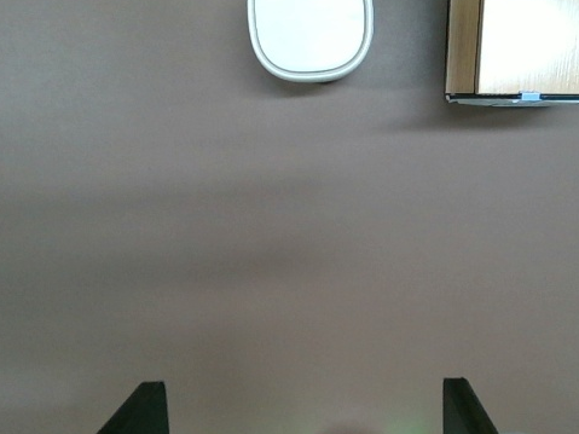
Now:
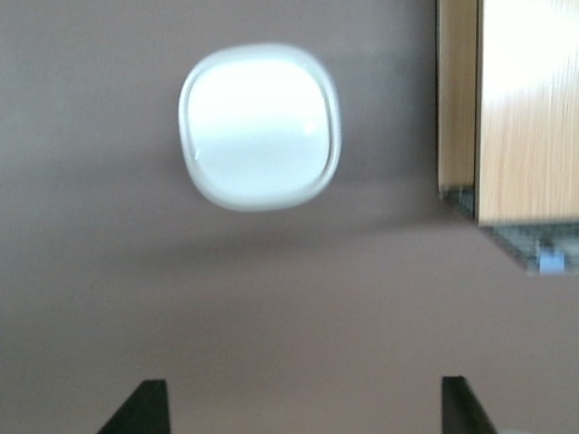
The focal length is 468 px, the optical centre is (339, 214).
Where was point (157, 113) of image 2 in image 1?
[217, 20]
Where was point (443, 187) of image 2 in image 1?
[449, 94]
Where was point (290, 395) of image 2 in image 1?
[311, 277]
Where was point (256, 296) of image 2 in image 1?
[288, 185]
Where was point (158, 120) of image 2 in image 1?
[217, 26]
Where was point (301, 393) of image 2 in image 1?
[320, 275]
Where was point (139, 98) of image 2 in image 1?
[202, 7]
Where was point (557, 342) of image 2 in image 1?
[540, 239]
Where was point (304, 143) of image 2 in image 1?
[345, 27]
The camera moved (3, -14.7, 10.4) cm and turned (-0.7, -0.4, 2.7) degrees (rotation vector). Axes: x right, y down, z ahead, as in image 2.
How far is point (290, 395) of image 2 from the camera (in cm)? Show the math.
In image 1: (311, 277)
Lens distortion: small
With the camera's turn undone = (311, 277) rotated by (0.7, 0.4, -2.7) degrees = (317, 272)
Shift in y = 272 − 395 = -123 px
Pixels from centre = 272 − 214 = 58 px
Depth = (focal length × move down − pixels from centre × move ahead) ÷ shift = (468 × (-14.7) − 58 × 10.4) ÷ (-123) = (-6879.6 − 603.2) ÷ (-123) = -7482.8 ÷ (-123) = 60.8 cm
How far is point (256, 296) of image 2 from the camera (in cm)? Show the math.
In image 1: (288, 185)
Lens distortion: small
With the camera's turn undone = (288, 185) rotated by (0.7, 0.4, -2.7) degrees = (290, 182)
Shift in y = 182 − 296 = -114 px
Pixels from centre = 182 − 214 = -32 px
Depth = (focal length × move down − pixels from centre × move ahead) ÷ shift = (468 × (-14.7) − (-32) × 10.4) ÷ (-114) = (-6879.6 − (-332.8)) ÷ (-114) = -6546.8 ÷ (-114) = 57.4 cm
